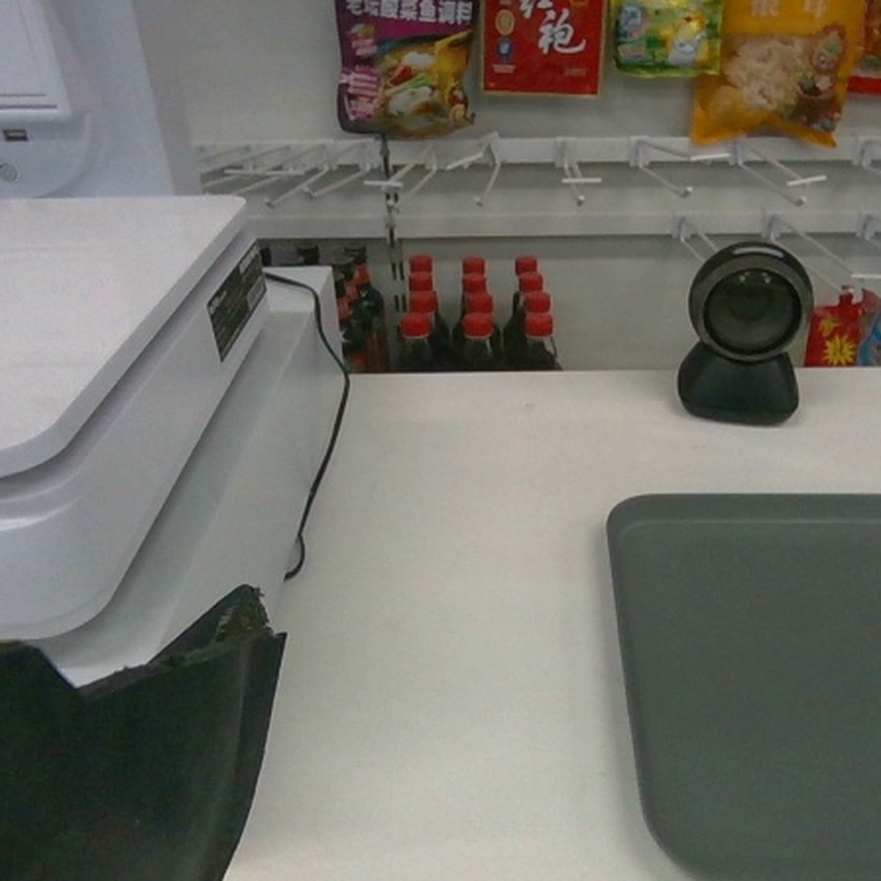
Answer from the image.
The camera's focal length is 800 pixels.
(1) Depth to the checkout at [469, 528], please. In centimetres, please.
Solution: The checkout at [469, 528] sits 50.5 cm from the camera.
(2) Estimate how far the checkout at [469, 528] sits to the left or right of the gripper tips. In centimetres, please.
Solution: The left-right offset of the checkout at [469, 528] with respect to the end effector is 4.2 cm left.
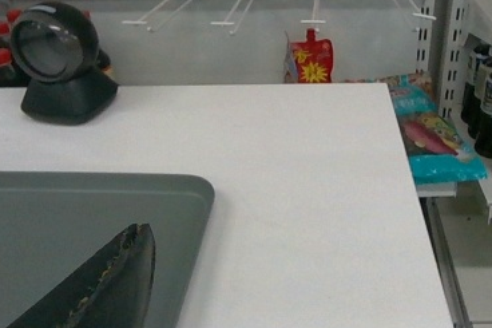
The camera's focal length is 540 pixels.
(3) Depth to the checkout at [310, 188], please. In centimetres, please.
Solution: The checkout at [310, 188] sits 51.5 cm from the camera.
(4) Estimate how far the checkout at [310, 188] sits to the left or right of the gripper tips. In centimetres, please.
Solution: The left-right offset of the checkout at [310, 188] with respect to the end effector is 2.2 cm left.
